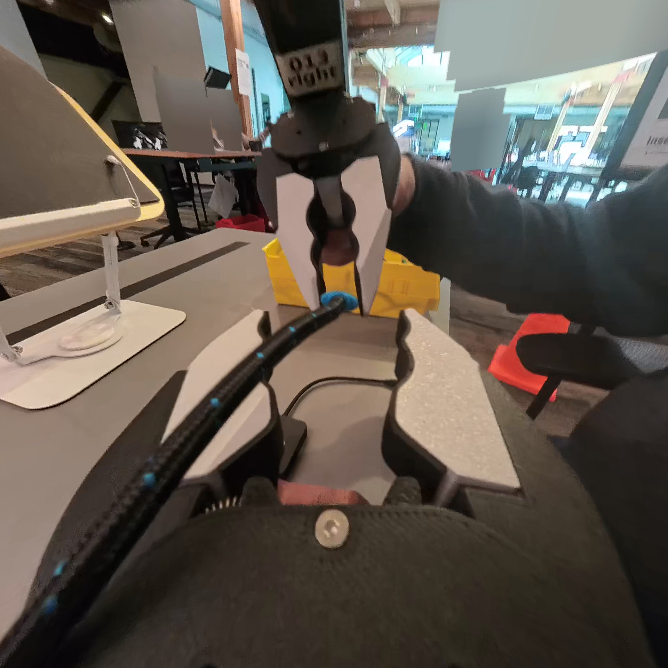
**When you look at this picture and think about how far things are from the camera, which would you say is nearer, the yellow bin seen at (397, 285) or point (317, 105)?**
point (317, 105)

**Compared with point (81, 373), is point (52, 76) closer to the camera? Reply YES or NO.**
NO

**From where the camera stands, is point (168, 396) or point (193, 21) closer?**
point (168, 396)

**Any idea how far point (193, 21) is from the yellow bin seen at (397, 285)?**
23.2 ft

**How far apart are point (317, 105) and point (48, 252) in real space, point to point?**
12.3 ft

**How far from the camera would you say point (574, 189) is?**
14.0 ft

